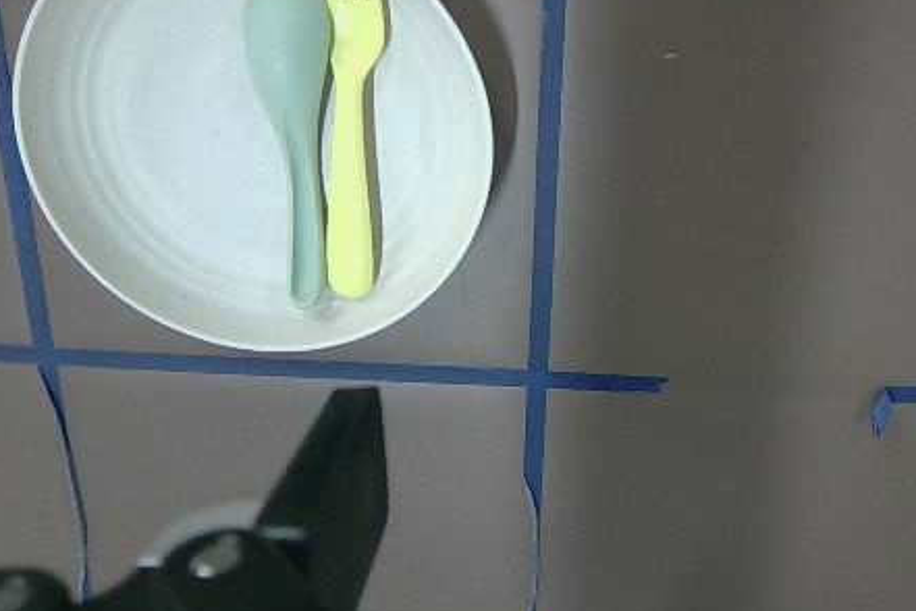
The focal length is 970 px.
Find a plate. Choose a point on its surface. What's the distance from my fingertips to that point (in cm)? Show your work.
Where the fingertips would meet: at (672, 407), depth ≈ 15.9 cm
Plate: at (152, 177), depth ≈ 43.1 cm
Forward = object depth - fingertip depth = 43.1 - 15.9 = 27.2 cm
Right of the fingertips ≈ -21.1 cm
Down from the fingertips ≈ -3.6 cm
Total distance = sqrt(forward^2 + right^2 + down^2) = sqrt(27.2^2 + (-21.1)^2 + (-3.6)^2) = 34.6 cm
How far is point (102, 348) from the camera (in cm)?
46.9
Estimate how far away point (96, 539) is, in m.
0.509
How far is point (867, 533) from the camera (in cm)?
50.1
